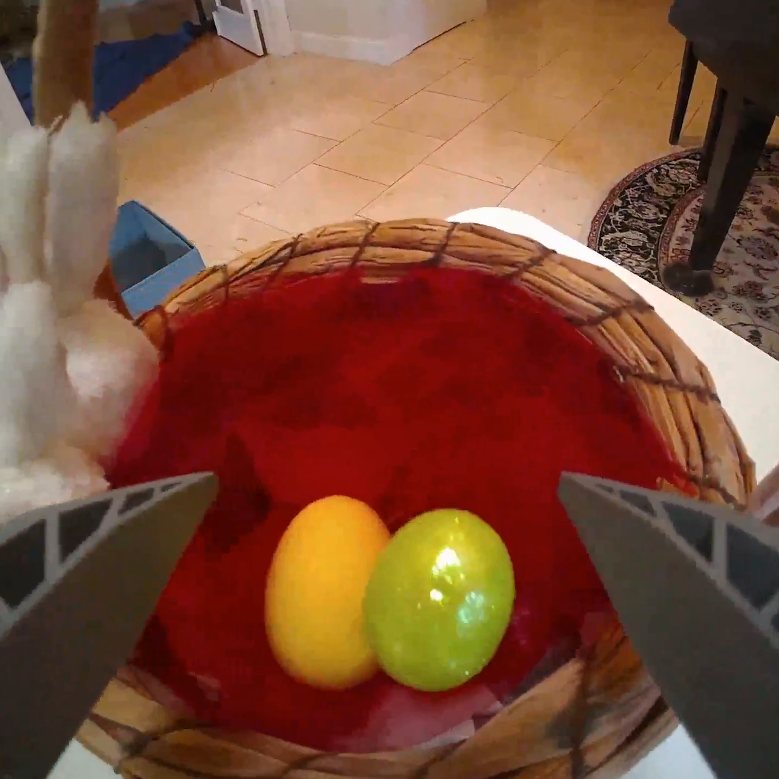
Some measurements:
(1) What's the minimum gripper opening that fits around the glossy green egg at (x=439, y=598)? (Unit: cm) Leave out the unit.
Solution: 3
(2) Compare the glossy green egg at (x=439, y=598) with the orange egg at (x=325, y=587): which one is closer to the camera?
Solution: glossy green egg
(3) Taking depth into account, what's the distance between the orange egg at (x=325, y=587) and the glossy green egg at (x=439, y=598)? (Unit: cm) Leave out the unit.
Solution: 4
